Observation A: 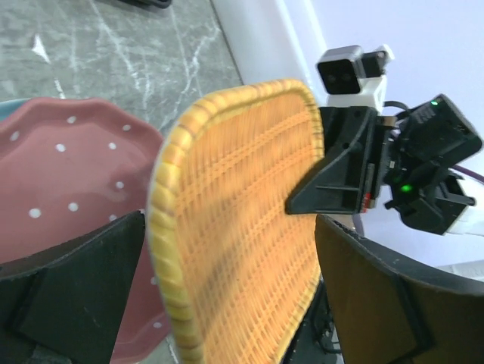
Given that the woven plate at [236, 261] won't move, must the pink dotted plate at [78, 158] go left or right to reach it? Right.
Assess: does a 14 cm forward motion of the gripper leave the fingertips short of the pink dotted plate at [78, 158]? No.
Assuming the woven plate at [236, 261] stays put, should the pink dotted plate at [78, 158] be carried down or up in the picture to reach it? Down.
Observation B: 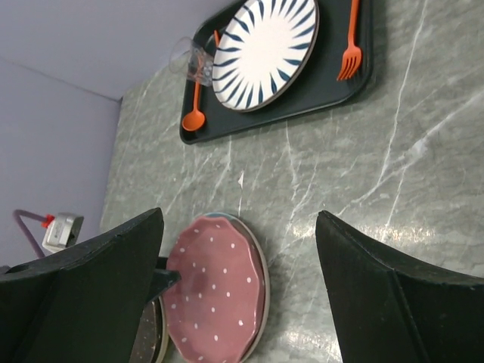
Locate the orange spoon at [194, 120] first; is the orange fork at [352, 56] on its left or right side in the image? Right.
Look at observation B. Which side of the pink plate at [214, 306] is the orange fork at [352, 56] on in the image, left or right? Right.
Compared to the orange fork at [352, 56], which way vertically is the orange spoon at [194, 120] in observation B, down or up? Down.
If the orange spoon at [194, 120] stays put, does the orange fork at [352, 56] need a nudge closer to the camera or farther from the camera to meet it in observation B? Farther.
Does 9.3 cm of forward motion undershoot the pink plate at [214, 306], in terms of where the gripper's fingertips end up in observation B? No.
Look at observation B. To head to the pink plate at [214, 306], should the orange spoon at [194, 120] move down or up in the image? Down.
